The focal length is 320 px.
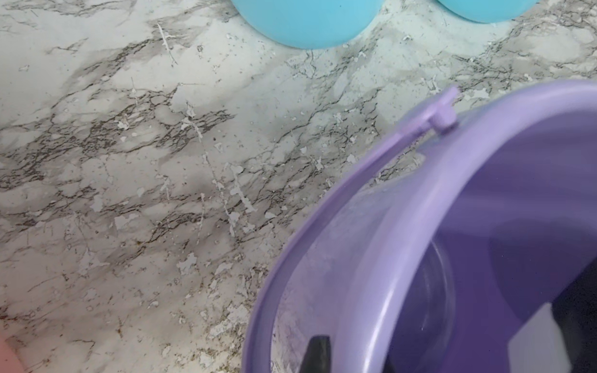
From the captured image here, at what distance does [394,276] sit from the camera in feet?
0.207

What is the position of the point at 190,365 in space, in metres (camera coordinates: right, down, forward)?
(-0.075, 0.119, 0.254)

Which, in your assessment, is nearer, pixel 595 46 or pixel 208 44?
pixel 208 44

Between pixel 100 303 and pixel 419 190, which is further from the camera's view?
pixel 100 303

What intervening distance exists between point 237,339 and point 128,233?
0.113 metres

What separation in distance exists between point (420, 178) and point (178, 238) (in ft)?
0.792

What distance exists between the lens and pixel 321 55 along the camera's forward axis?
1.073 ft

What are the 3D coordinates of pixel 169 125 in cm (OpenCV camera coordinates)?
(-10.9, -5.0, 29.6)

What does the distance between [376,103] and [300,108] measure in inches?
3.08

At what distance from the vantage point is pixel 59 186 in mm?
277

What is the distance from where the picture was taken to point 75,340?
253 millimetres

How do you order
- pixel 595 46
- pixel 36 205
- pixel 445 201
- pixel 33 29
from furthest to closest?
pixel 595 46 → pixel 33 29 → pixel 36 205 → pixel 445 201

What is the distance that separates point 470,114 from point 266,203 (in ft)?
0.740

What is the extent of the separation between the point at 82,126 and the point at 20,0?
131 millimetres

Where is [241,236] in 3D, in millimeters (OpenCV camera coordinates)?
(-45, 37, 278)

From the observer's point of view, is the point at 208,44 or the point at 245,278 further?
the point at 208,44

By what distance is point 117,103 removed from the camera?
297 mm

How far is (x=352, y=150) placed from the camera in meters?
0.304

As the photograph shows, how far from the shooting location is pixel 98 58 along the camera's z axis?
0.306 meters

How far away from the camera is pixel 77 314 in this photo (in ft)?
0.843

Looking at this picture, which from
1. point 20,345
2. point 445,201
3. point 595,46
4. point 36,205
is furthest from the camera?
point 595,46

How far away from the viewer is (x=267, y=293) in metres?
0.135

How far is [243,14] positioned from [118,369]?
285mm
